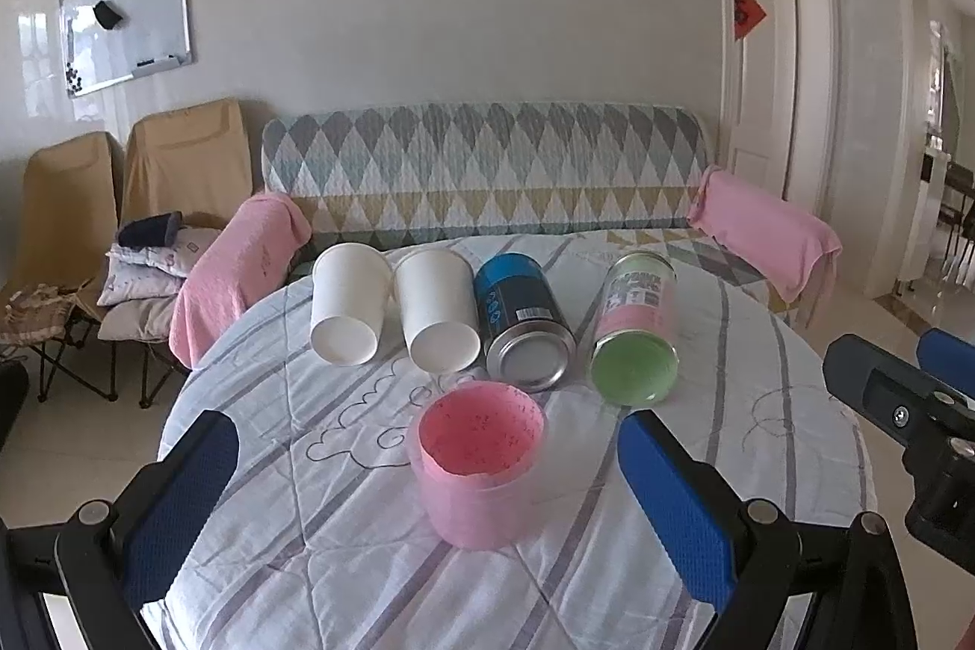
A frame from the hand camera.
<question>For someone facing the lens head-on, which arm, right or left, would have to reach across their body to touch the pink-green canister?</question>
<answer>Right</answer>
<question>Suppose the pink cup stays put and the pink-green canister gets nudged away from it. Seen from the camera, does the pink-green canister slide right or left?</question>
<answer>Right</answer>
